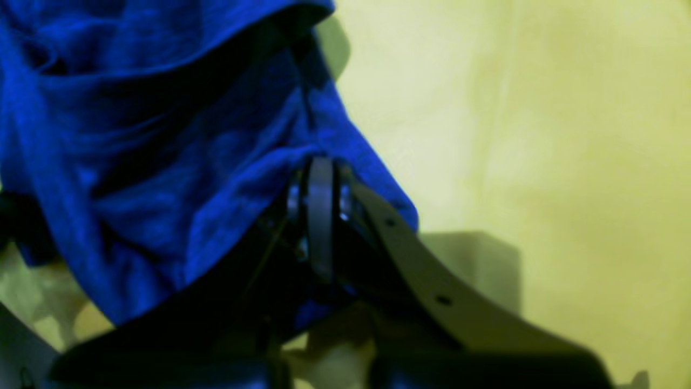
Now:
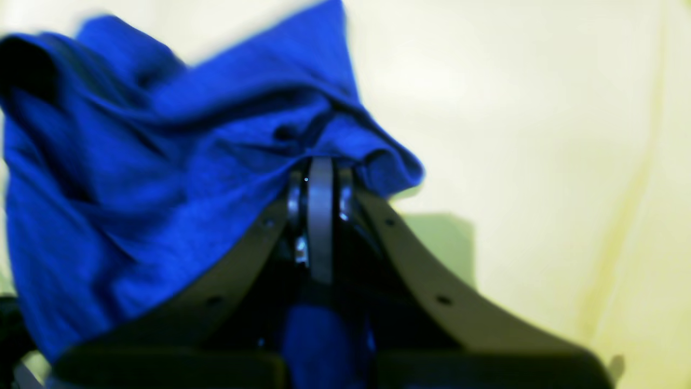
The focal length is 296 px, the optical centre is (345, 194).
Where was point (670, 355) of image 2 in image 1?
[642, 58]
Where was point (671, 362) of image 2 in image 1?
[644, 64]
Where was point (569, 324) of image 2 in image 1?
[529, 59]
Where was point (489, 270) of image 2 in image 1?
[439, 30]
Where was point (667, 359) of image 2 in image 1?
[640, 62]
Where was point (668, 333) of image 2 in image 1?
[635, 35]
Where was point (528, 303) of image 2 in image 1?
[483, 51]
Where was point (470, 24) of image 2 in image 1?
out of view
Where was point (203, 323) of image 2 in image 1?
on the gripper
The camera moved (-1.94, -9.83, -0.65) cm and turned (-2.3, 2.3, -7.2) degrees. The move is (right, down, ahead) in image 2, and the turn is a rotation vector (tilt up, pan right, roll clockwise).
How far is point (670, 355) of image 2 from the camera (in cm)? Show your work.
Same point in image 1: (642, 58)
Lens distortion: too large to triangulate
Estimated depth ≈ 10.8 cm
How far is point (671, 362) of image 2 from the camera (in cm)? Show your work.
Same point in image 1: (644, 64)
Lens distortion: too large to triangulate
Estimated depth ≈ 10.8 cm
